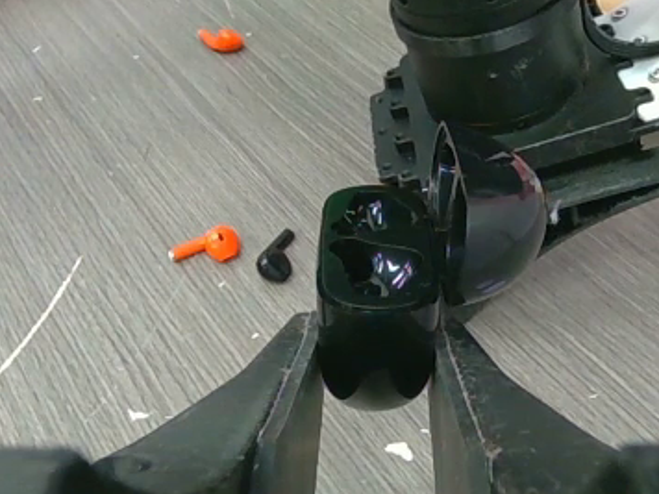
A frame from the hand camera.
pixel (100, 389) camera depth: 30.9 centimetres
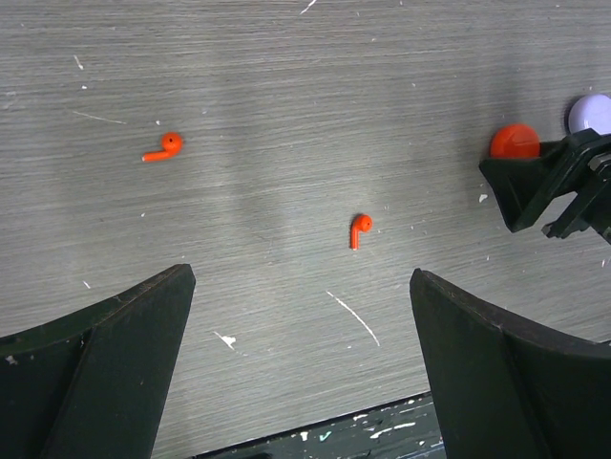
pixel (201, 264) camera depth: 31.0 centimetres
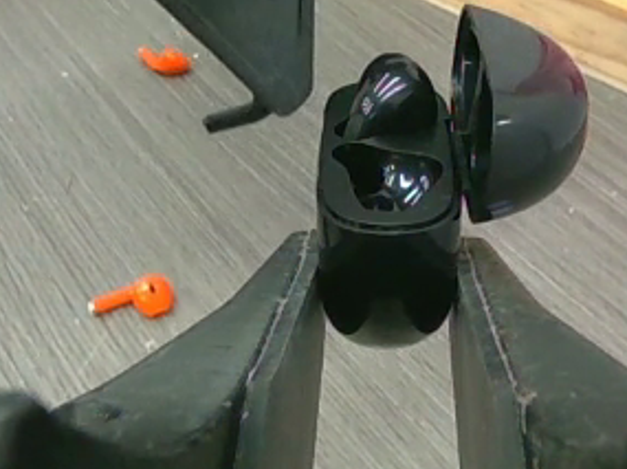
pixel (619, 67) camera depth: 47.0 centimetres
